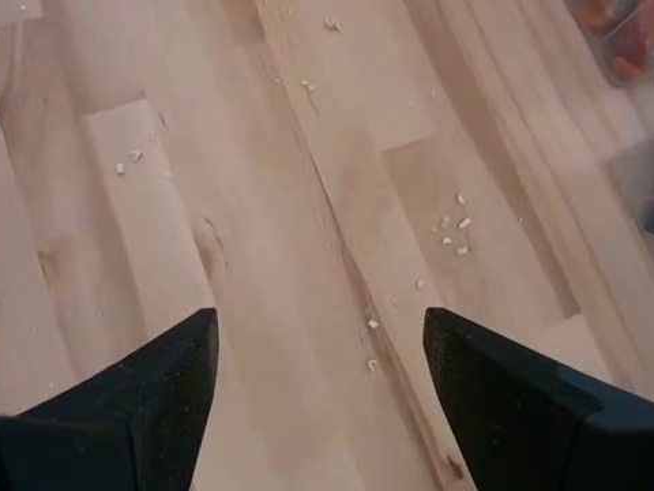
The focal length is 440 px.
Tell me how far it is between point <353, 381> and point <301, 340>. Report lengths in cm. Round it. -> 4
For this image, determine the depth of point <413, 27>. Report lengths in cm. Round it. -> 34
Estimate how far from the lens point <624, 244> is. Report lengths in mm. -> 336
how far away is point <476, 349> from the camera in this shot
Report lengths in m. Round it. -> 0.09
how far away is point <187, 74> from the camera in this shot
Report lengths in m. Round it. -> 0.29
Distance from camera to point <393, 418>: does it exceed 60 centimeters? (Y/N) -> N
